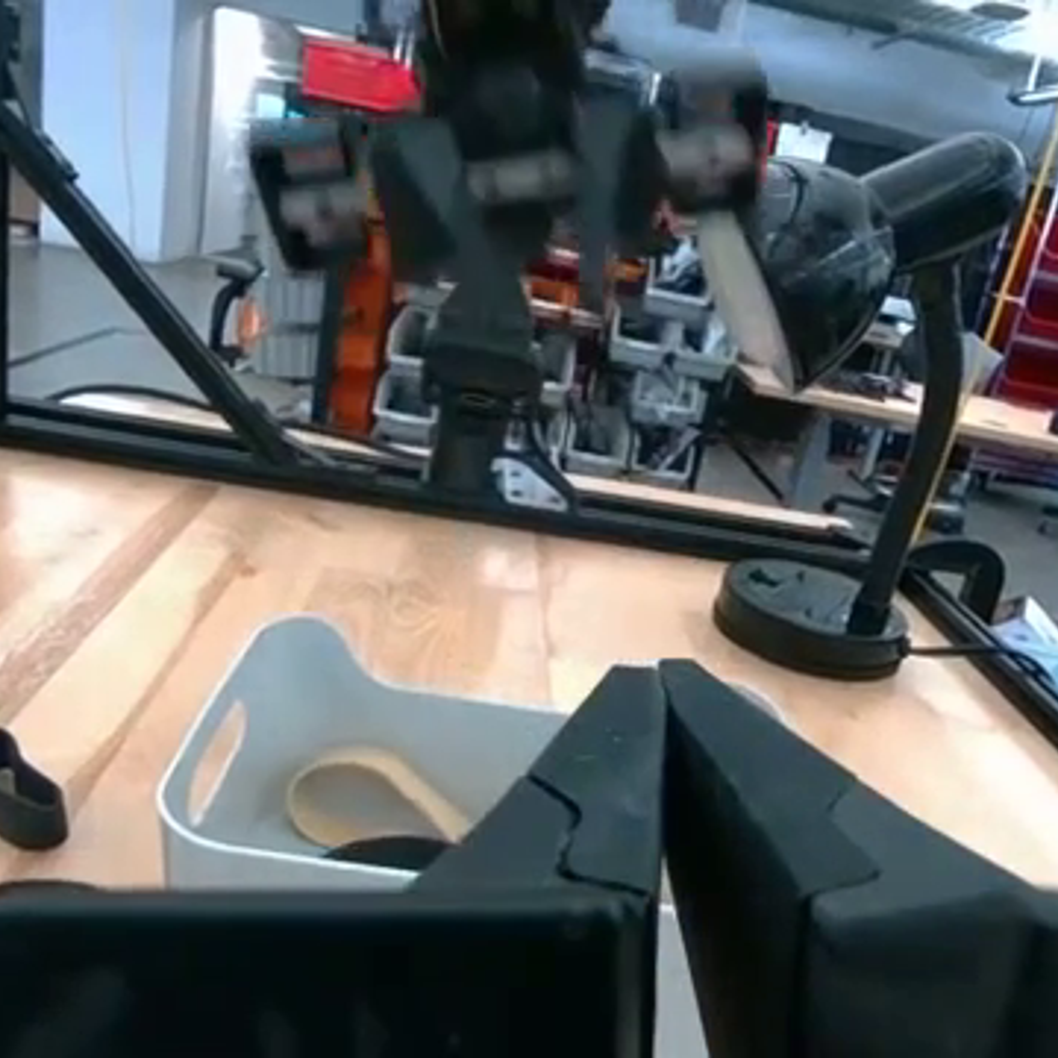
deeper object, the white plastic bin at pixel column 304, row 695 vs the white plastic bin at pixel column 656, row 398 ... the white plastic bin at pixel column 656, row 398
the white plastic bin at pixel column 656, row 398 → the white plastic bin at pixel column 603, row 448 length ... 182 mm
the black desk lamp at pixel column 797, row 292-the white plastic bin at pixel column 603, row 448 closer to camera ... the black desk lamp
